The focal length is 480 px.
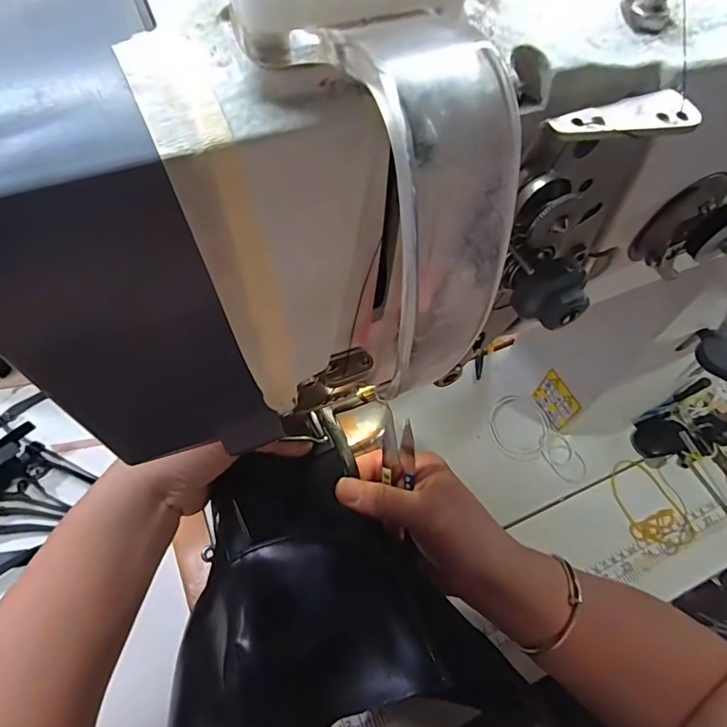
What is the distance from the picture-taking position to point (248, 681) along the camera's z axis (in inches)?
8.63

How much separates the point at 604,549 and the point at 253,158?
0.476 metres

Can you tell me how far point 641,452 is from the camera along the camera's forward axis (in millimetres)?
500

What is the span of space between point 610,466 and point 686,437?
8.7cm

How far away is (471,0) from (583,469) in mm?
469

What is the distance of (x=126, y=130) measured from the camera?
9.2 cm

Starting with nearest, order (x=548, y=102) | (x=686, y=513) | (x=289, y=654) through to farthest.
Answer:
(x=548, y=102) → (x=289, y=654) → (x=686, y=513)

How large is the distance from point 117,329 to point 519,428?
450mm

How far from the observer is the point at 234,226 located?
108 mm

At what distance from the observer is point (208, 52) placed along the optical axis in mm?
100

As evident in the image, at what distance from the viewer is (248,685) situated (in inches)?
8.62

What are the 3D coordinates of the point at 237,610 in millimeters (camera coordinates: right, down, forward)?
(-65, 127, 244)

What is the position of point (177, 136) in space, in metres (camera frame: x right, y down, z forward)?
(-0.037, -0.045, 0.094)

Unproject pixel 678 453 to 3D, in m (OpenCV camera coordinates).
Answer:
(0.326, 0.093, 0.493)

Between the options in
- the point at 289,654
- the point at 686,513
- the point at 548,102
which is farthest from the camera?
the point at 686,513

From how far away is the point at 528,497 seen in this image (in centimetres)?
49.2

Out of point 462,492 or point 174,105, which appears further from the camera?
point 462,492

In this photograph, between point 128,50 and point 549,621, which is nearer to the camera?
point 128,50

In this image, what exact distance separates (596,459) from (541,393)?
0.086 metres

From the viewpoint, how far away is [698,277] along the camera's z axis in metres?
0.305

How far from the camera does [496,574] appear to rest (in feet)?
0.912

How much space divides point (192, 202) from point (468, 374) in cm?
47.3

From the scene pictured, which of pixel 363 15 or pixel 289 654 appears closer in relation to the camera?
pixel 363 15
